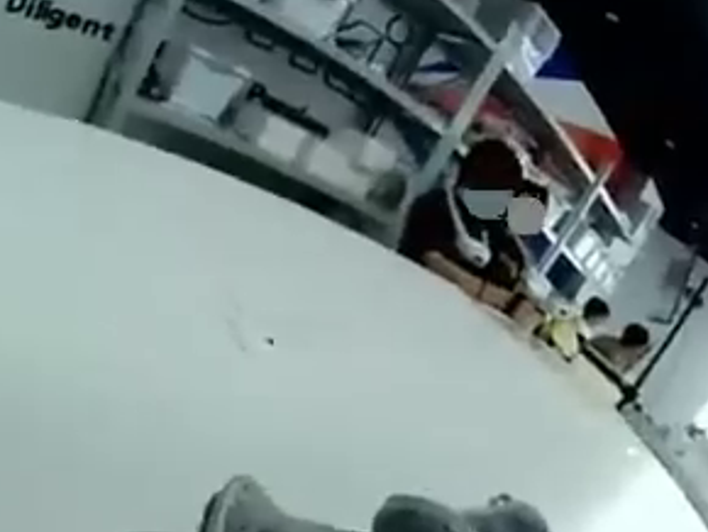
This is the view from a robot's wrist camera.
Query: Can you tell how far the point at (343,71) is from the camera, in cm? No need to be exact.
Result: 283 cm
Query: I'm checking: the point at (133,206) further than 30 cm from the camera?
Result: yes
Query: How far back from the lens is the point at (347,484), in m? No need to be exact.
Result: 0.27 m
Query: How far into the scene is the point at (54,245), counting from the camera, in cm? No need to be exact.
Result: 31 cm
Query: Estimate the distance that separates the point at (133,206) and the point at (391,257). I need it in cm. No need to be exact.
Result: 71 cm
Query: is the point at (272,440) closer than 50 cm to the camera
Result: yes
